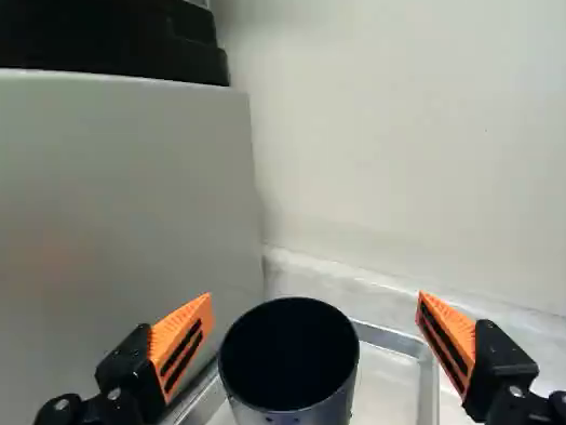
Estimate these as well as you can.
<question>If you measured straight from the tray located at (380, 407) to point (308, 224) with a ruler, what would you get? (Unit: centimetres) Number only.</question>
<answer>24.8</answer>
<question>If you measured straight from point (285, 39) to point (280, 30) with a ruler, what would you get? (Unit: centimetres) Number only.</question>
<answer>1.2</answer>
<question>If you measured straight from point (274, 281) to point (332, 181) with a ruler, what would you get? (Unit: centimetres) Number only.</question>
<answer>18.8</answer>
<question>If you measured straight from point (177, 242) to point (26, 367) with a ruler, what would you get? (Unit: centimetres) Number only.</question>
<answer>12.3</answer>
